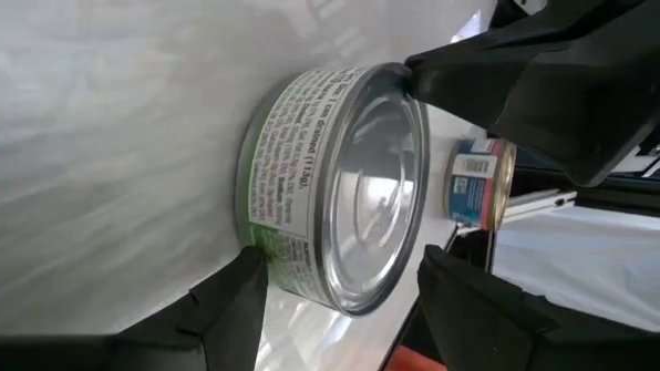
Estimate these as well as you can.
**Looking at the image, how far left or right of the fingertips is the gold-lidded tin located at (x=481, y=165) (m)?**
0.131 m to the right

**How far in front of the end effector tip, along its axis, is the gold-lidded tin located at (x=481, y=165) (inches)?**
7.5 in

